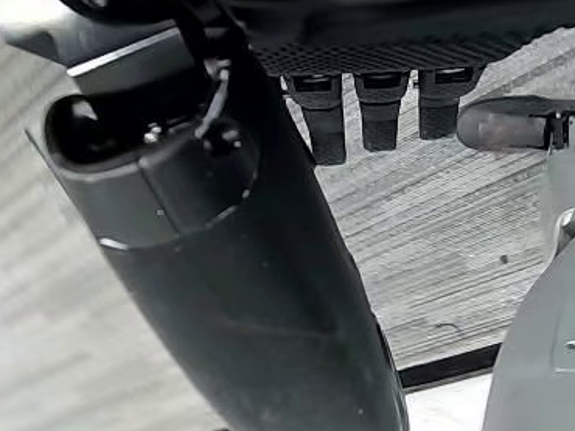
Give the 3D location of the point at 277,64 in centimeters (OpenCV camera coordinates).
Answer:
(-0.2, -2.4, 7.4)

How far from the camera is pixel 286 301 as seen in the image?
0.072m

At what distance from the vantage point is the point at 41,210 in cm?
92.1

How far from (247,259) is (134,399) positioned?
3.571 ft

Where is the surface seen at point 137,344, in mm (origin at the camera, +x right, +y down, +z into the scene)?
(-291, 252, 962)

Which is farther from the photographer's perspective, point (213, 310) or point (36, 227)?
point (36, 227)

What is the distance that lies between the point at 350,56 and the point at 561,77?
0.605 meters

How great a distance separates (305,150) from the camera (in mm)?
76

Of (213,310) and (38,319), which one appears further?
(38,319)

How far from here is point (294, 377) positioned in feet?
0.257

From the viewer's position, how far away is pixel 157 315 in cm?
7.1

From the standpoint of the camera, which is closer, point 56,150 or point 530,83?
point 56,150

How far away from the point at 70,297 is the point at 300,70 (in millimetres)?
1014

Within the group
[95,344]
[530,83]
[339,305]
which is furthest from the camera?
[95,344]

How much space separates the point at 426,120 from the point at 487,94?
504 millimetres

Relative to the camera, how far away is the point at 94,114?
0.063 metres

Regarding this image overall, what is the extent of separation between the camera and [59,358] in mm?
1073

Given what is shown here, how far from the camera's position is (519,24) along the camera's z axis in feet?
0.202

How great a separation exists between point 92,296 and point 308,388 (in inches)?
37.78

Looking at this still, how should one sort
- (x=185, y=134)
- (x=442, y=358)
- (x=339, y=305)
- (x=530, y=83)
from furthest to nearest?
(x=442, y=358) → (x=530, y=83) → (x=339, y=305) → (x=185, y=134)

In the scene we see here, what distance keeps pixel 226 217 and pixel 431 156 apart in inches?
24.75

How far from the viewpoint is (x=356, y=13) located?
0.057 meters

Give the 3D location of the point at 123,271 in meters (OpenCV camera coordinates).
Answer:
(-0.022, 0.008, 0.067)
